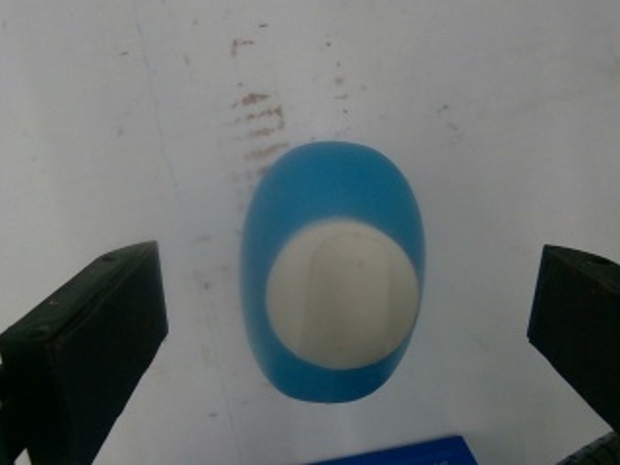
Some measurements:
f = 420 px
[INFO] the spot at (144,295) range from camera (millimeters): 87
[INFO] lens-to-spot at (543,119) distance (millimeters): 262
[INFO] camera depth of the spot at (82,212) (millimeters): 262
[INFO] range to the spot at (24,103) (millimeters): 251
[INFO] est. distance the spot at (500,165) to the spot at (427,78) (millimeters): 71
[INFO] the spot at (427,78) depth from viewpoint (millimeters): 256
